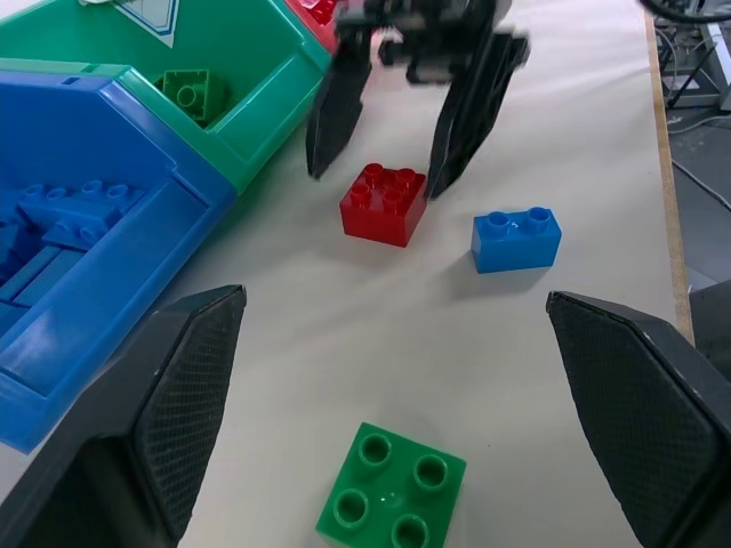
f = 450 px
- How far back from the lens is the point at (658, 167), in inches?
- I'd estimate 8.9 in.
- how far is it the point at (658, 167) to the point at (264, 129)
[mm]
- I get 199 mm.
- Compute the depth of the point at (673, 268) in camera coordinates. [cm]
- Roughly 18.4 cm.
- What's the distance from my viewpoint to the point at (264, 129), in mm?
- Depth: 224 mm.
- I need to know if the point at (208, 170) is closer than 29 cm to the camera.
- yep
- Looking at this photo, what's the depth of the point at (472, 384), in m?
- Depth: 0.160 m.
